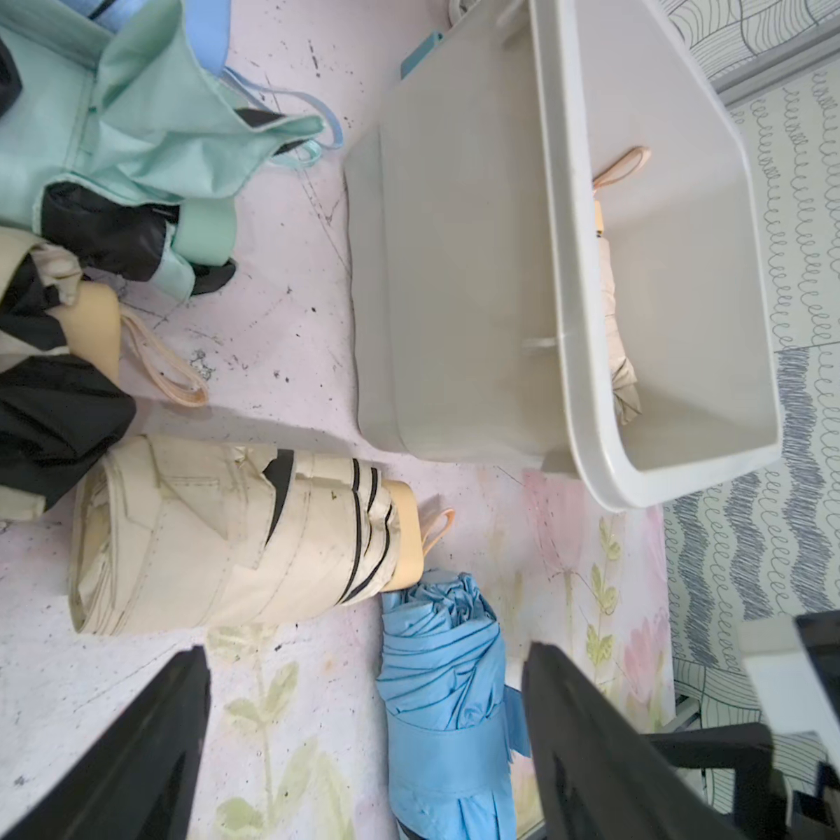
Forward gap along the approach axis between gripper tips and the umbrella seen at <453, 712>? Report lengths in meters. 0.079 m
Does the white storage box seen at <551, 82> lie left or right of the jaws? right
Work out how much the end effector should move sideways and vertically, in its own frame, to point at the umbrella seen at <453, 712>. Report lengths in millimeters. 42 mm to the right, then 139 mm down
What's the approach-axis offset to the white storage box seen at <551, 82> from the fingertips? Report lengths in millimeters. 117 mm
